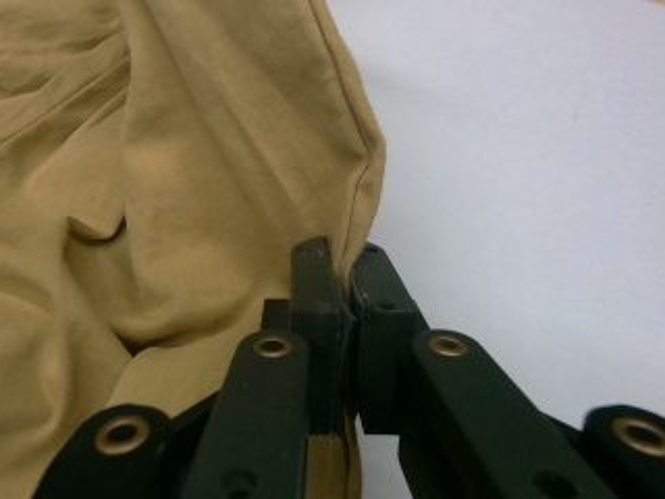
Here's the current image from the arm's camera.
**Find the depth of the surface at [447, 50].**
22.8 cm.

**does the surface at [115, 107] sit closer to the lens than the surface at [183, 321] does**
No.

**How far back from the lens is the surface at [456, 287]?**
15.4 cm.

**Who's farther from the camera here, the surface at [42, 354] or the surface at [429, 248]?**
The surface at [429, 248].

**Less than 10 cm between the lens and the surface at [557, 192]?**
No.

**how far is it the surface at [447, 50] to the surface at [183, 321]**
18.6 cm.

**What is the direct line distance between the surface at [429, 248] and the surface at [557, 192]?**
6.3 cm.

